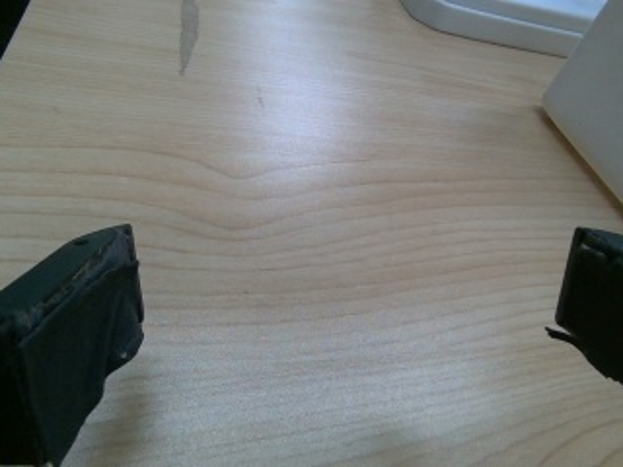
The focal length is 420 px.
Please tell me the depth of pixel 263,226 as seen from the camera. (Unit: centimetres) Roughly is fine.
14

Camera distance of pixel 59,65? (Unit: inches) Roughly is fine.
7

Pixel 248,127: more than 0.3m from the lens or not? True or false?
false

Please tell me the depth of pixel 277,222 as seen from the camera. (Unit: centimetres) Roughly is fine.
14

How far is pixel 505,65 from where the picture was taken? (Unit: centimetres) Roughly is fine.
28

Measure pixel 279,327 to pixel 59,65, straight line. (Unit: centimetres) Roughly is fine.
14

